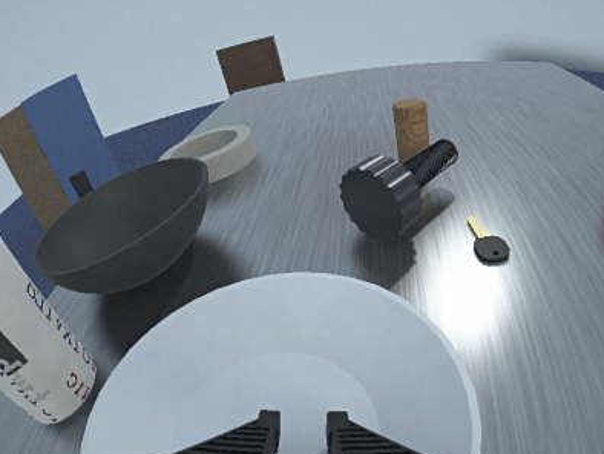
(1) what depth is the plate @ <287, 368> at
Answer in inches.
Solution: around 6.1 inches
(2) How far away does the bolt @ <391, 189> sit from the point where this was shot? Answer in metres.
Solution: around 0.191 metres
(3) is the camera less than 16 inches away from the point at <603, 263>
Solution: yes
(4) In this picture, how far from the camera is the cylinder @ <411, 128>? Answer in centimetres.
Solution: around 26.0 centimetres
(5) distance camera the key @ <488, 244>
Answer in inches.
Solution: around 7.7 inches
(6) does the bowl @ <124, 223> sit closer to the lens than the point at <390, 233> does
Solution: no
